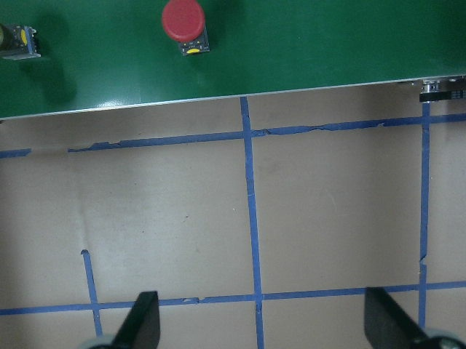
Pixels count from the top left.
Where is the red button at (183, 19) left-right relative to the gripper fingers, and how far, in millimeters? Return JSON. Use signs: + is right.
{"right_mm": -58}
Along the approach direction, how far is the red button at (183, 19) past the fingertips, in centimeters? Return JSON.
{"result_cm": 16.6}
